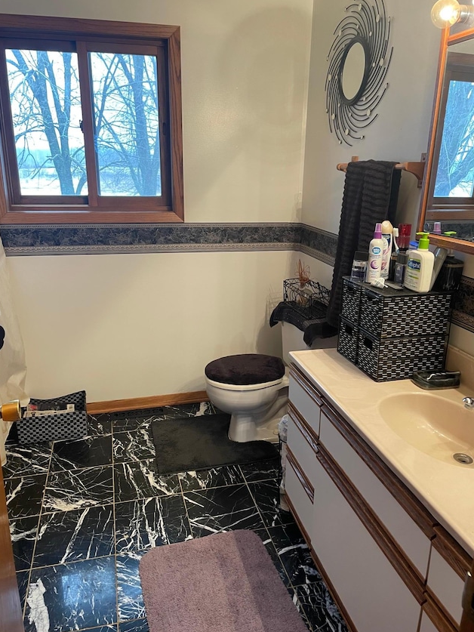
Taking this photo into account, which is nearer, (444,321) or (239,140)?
(444,321)

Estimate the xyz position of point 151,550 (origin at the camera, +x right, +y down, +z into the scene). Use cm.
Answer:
(-34, 92, 188)

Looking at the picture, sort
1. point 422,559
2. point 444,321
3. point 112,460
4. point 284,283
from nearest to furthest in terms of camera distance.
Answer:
1. point 422,559
2. point 444,321
3. point 112,460
4. point 284,283

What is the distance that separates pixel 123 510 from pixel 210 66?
2235 mm

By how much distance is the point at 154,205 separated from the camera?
2731 millimetres

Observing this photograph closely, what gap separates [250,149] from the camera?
8.82 feet

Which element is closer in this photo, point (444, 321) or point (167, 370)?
point (444, 321)

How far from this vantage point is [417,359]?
1.60 m

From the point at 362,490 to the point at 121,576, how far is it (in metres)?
1.01

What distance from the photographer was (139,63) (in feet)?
8.35

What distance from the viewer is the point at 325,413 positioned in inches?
60.6

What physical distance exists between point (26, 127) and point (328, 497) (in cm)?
231

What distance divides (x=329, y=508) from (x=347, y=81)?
1.82 meters

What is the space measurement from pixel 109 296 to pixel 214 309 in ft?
2.05

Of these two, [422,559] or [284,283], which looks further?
[284,283]

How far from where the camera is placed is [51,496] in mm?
2180

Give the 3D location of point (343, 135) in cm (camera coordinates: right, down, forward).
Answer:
(50, -86, 227)

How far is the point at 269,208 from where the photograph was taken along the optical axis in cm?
281

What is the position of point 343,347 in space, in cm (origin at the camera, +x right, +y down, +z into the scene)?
(40, 12, 179)

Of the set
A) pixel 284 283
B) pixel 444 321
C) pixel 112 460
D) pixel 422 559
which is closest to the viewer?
pixel 422 559

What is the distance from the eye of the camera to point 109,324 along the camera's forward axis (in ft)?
9.12

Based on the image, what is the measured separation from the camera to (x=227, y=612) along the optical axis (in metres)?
1.61

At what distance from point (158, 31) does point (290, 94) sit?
763mm
